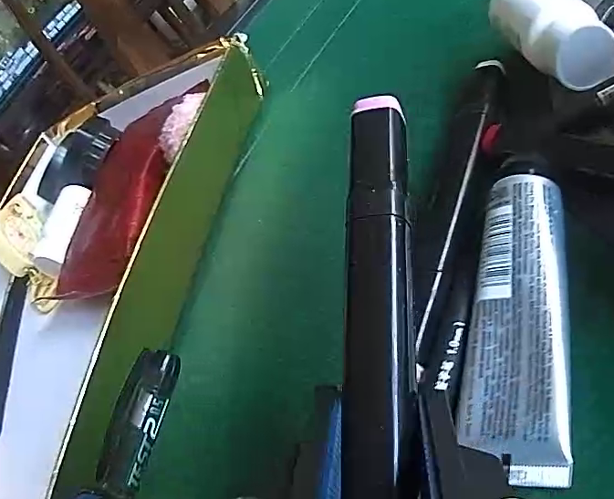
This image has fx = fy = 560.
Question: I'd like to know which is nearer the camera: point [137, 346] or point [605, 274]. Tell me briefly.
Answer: Point [605, 274], I think.

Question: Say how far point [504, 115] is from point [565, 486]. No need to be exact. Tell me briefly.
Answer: Close to 15 cm.

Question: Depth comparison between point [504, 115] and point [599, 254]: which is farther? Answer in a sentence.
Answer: Point [504, 115] is the farther one.

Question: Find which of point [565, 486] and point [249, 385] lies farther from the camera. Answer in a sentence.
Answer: The farther one is point [249, 385].

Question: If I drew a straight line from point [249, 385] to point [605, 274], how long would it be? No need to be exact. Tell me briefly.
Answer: Estimated: 14 cm.

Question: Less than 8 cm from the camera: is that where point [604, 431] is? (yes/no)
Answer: No

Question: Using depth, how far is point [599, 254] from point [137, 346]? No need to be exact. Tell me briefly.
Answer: Roughly 19 cm.

